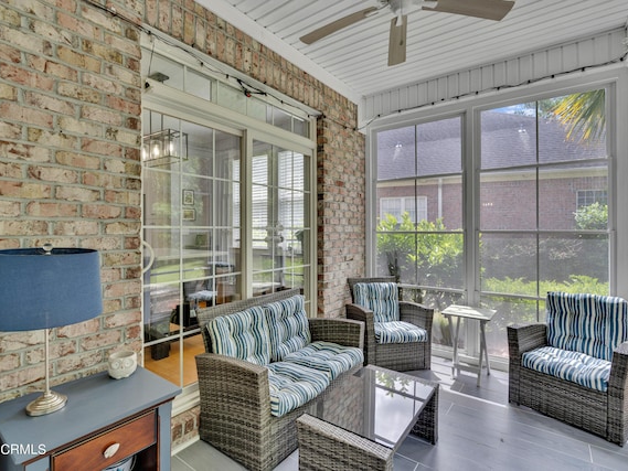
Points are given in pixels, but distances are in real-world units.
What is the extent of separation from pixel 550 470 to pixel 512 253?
2023mm

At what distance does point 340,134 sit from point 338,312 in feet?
6.90

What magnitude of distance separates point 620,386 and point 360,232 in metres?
2.72

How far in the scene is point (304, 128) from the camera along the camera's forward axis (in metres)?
3.62

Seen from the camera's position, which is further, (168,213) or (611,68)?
(611,68)

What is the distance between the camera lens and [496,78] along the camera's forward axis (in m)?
3.57

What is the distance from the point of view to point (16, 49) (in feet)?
4.87

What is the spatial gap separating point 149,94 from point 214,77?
604 millimetres

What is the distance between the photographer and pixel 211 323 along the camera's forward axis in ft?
7.36

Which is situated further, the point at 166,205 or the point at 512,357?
the point at 512,357

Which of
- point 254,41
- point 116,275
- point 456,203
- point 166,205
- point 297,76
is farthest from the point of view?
point 456,203

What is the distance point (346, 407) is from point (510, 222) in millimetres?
2673

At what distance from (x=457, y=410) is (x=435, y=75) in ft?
11.2

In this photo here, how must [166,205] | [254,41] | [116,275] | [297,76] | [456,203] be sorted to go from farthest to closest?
[456,203], [297,76], [254,41], [166,205], [116,275]

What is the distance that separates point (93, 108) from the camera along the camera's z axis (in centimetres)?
174

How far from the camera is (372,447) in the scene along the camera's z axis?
1.58 m

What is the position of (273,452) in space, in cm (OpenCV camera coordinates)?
(-25, 132, 201)

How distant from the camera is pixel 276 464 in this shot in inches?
80.6

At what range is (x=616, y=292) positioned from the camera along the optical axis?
10.1 ft

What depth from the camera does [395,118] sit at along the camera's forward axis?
422 cm

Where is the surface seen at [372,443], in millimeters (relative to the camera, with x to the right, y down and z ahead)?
(277, 997, 1606)

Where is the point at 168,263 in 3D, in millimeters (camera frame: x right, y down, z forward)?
(-1015, 192, 2273)
